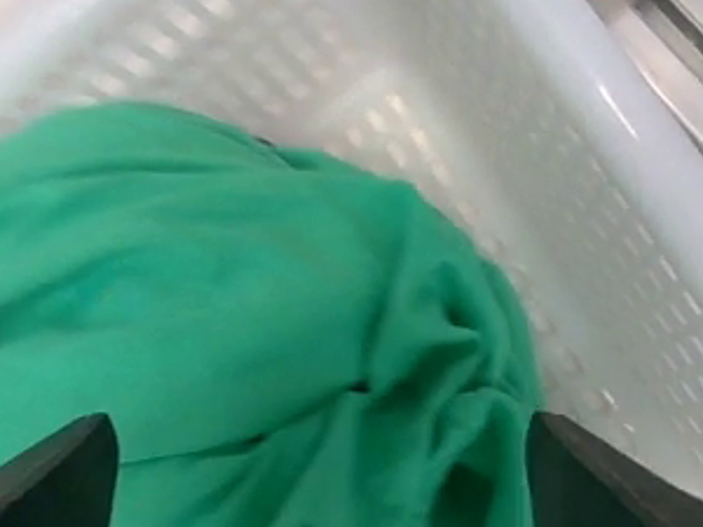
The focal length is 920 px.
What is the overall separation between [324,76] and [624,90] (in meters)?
0.137

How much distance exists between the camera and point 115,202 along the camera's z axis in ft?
0.712

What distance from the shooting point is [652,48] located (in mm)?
296

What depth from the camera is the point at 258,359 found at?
0.207 metres

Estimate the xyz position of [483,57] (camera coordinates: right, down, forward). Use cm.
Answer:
(3.8, -5.8, 26.7)

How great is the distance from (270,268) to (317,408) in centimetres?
3.5

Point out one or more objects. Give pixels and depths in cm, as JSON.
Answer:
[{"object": "basket", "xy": [699, 368], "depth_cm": 24.7}, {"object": "green garment", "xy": [254, 392], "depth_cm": 20.3}]

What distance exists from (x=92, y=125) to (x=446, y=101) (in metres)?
0.130

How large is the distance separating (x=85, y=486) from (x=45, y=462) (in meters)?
0.014

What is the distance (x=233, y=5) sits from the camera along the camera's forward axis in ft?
0.950

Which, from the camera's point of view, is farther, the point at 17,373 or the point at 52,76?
the point at 52,76

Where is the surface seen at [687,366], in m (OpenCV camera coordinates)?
(0.094, 0.029, 0.256)

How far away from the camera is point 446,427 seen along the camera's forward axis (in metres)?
0.219

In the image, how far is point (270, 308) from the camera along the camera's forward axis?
8.40 inches

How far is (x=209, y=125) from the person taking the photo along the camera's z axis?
0.823ft

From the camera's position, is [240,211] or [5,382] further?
[240,211]

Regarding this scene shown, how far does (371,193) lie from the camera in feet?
0.770

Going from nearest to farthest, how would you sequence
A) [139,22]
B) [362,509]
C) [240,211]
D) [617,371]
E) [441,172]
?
[362,509] → [240,211] → [139,22] → [617,371] → [441,172]
